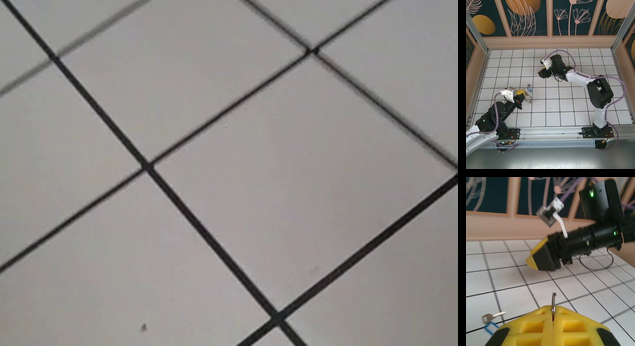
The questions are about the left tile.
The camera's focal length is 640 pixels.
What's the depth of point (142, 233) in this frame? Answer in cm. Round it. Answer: about 28 centimetres
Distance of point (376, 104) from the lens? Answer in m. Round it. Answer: about 0.30 metres
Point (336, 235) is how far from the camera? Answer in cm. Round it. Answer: about 26 centimetres
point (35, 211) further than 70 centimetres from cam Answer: no
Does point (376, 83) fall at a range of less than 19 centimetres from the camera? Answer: no
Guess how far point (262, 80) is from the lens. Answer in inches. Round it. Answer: about 13 inches
